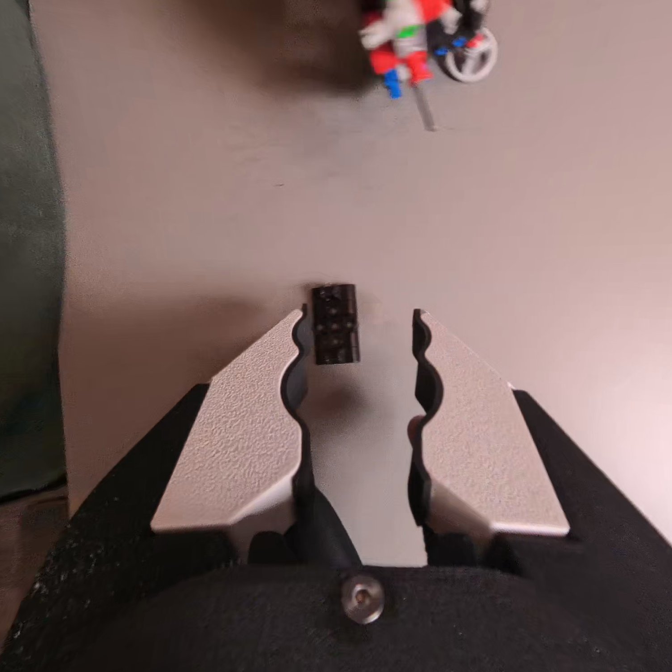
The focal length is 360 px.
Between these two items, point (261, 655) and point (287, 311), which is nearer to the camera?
point (261, 655)

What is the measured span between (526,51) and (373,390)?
18.5 centimetres

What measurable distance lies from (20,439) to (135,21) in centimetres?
27.2

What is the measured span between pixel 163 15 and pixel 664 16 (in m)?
0.274

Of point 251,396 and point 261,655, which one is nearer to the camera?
point 261,655

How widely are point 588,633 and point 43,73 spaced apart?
1.240ft

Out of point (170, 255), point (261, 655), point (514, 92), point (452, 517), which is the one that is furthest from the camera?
point (170, 255)

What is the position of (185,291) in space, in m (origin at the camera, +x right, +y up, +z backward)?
(-0.085, 0.025, -0.219)

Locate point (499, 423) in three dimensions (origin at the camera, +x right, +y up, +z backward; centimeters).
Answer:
(3.7, -2.0, -7.9)

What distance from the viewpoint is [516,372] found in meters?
0.165

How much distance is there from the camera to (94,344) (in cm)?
23.3

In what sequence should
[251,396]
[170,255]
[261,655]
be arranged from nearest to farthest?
1. [261,655]
2. [251,396]
3. [170,255]

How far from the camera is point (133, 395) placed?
0.729 feet

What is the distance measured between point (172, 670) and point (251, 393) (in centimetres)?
5.5

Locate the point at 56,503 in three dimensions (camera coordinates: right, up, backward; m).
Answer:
(-0.229, -0.140, -0.316)

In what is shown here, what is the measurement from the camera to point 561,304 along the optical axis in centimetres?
16.2

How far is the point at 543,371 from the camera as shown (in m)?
0.162

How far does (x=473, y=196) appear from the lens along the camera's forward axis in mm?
177

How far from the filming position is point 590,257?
0.524 ft

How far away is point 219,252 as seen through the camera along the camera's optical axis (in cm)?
21.4

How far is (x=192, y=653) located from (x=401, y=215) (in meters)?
0.182

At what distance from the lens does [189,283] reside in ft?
0.717

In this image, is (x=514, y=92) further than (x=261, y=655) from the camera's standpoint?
Yes
